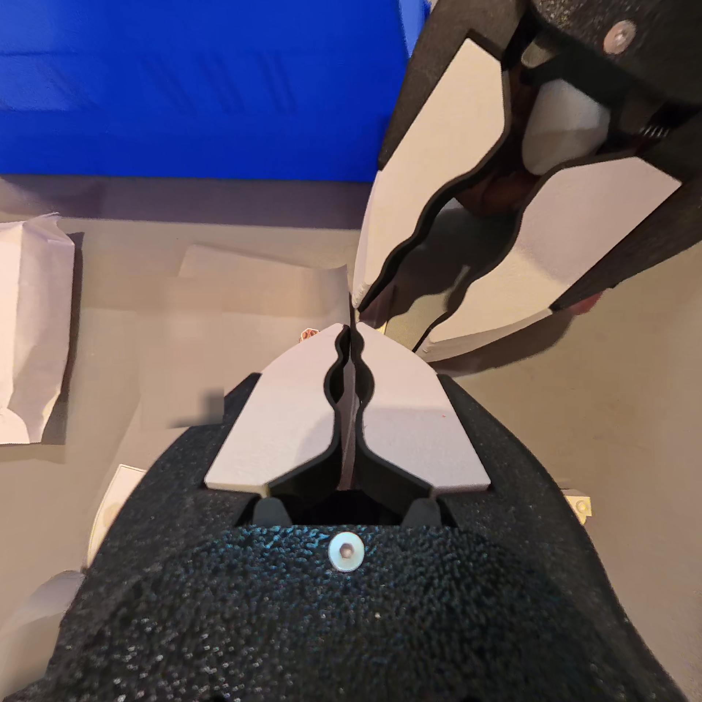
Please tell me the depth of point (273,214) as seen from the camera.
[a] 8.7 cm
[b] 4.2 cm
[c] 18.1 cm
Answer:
c
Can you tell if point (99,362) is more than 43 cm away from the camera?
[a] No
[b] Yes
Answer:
a
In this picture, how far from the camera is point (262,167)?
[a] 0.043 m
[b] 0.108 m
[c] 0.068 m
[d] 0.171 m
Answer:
d
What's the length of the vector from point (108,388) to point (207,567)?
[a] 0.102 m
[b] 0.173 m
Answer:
b
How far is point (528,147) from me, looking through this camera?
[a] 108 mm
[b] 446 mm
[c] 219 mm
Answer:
a
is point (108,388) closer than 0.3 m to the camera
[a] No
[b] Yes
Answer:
b
